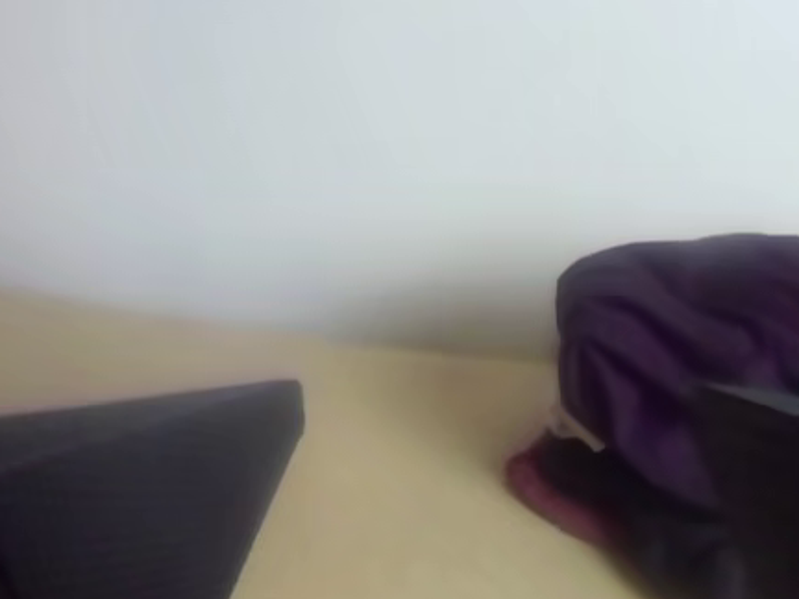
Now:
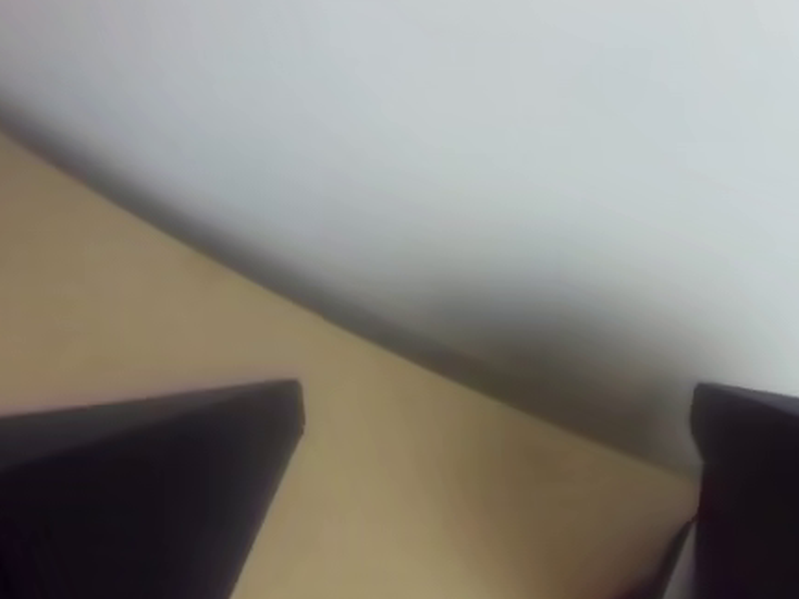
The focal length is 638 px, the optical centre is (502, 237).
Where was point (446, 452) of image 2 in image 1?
[380, 383]
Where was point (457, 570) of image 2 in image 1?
[400, 441]
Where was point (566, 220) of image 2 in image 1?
[433, 213]
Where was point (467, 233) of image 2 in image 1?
[366, 254]
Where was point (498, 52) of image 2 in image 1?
[342, 105]
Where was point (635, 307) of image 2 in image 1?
[514, 265]
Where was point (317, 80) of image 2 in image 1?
[226, 175]
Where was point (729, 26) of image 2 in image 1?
[488, 24]
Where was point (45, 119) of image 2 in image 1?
[25, 288]
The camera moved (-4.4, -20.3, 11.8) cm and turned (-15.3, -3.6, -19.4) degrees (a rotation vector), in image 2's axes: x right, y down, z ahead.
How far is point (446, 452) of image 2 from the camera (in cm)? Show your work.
Same point in image 1: (380, 383)
Lens distortion: too large to triangulate
Depth by eye ≈ 42.7 cm
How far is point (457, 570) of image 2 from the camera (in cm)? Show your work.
Same point in image 1: (400, 441)
Lens distortion: too large to triangulate
Depth by eye ≈ 35.0 cm
